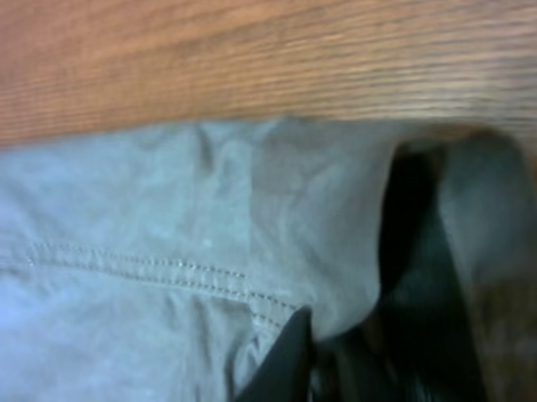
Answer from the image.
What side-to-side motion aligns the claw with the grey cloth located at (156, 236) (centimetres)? 6.5 cm left, approximately.
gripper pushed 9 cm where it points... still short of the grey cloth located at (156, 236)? no
